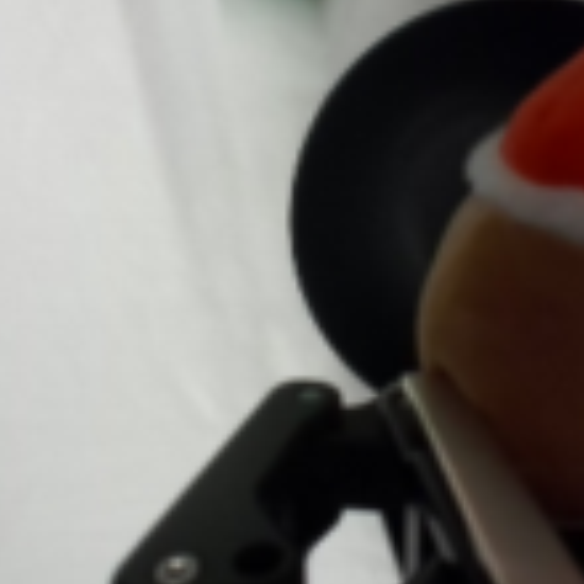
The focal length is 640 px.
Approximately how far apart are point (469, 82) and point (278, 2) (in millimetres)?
97

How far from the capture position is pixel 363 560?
1.219 ft

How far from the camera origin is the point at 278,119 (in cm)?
31.3

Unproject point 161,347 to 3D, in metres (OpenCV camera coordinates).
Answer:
(-0.069, 0.030, 0.361)

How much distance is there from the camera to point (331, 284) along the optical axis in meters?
0.277

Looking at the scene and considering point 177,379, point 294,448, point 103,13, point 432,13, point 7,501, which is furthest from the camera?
point 7,501

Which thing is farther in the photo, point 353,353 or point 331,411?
point 353,353

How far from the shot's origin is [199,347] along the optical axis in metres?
0.356

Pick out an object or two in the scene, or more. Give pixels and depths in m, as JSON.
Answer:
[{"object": "glossy black bowl", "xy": [374, 188], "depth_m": 0.296}]

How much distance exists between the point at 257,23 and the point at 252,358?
169 millimetres

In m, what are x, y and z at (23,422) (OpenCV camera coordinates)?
(-0.151, 0.074, 0.393)

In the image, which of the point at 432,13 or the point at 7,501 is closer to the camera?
the point at 432,13

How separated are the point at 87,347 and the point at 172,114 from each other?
13.7 centimetres

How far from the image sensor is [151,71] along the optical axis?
1.051 feet

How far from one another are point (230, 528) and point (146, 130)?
275 millimetres

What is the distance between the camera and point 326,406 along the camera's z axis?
0.112 meters

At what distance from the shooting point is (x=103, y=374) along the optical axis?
37.3 centimetres

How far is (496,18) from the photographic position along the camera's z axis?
0.233 metres
